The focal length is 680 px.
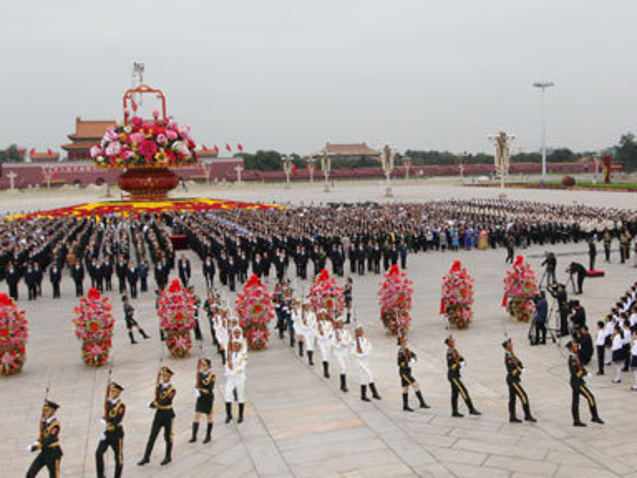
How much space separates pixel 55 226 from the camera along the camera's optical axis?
36.0m

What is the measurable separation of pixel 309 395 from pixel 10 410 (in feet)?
15.7

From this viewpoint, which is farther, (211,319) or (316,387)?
(211,319)

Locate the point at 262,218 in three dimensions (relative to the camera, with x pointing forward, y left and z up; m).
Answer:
(36.85, 2.99, 1.12)

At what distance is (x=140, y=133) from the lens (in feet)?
132

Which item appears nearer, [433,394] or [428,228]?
[433,394]

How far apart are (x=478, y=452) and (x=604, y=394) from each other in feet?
12.2

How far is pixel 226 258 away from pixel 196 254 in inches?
313

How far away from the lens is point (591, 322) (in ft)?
53.0

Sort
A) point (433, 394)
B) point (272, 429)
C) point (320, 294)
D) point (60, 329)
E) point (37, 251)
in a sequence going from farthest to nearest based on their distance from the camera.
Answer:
point (37, 251) → point (60, 329) → point (320, 294) → point (433, 394) → point (272, 429)

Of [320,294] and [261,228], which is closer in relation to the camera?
[320,294]

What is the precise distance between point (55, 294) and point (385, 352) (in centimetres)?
1345

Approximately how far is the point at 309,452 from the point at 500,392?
13.2 feet

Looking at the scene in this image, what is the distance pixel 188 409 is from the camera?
35.4 feet

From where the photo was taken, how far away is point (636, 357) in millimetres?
11352

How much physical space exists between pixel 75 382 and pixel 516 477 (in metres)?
8.29

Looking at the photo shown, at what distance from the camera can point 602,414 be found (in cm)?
985

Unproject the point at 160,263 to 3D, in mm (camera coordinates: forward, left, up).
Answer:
(25491, 5892, -897)

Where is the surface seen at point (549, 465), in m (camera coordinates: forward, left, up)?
(7.84, -2.68, -2.62)

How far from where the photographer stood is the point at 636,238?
87.5 ft

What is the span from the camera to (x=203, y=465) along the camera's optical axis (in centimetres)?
829

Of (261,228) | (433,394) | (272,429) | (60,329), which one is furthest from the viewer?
(261,228)

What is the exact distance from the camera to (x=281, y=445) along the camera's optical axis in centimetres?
866
